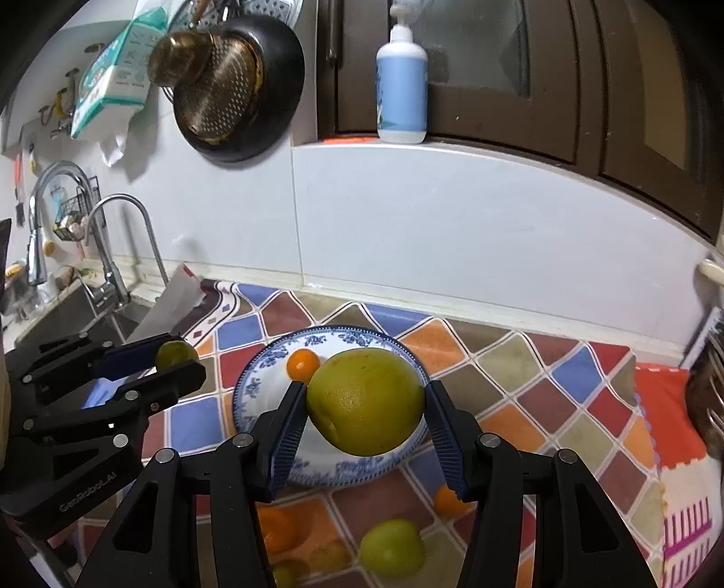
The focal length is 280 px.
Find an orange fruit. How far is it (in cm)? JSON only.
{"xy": [303, 363], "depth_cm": 29.4}
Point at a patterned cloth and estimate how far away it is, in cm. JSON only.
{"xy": [520, 384], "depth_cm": 30.5}
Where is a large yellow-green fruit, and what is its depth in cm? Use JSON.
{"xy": [366, 400], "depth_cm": 10.1}
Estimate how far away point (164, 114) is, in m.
0.294
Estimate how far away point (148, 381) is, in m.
0.098
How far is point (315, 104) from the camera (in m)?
0.311
